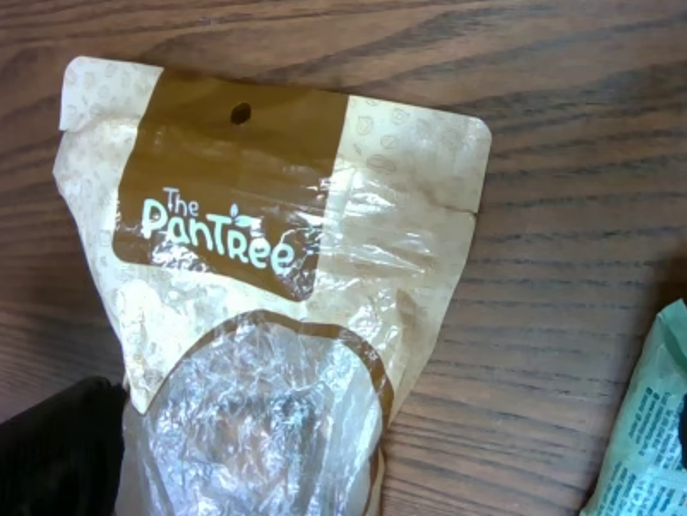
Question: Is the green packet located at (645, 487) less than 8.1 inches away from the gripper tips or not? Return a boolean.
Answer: True

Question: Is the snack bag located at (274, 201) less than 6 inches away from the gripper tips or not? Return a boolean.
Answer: True

